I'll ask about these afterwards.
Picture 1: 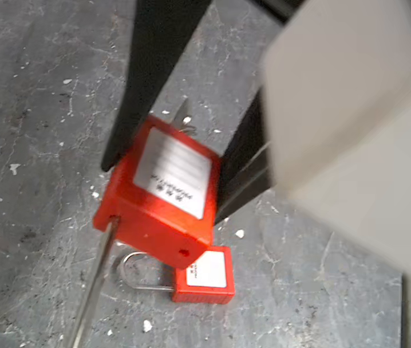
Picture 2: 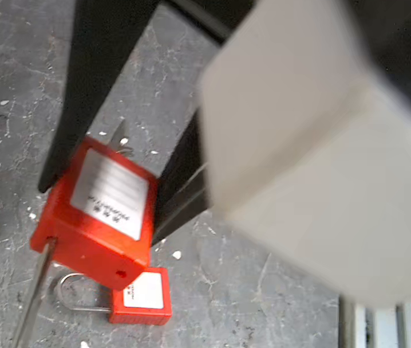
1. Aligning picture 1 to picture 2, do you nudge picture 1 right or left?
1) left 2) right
1)
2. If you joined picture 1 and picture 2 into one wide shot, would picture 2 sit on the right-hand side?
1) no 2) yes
2)
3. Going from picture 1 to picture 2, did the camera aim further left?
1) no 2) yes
1)
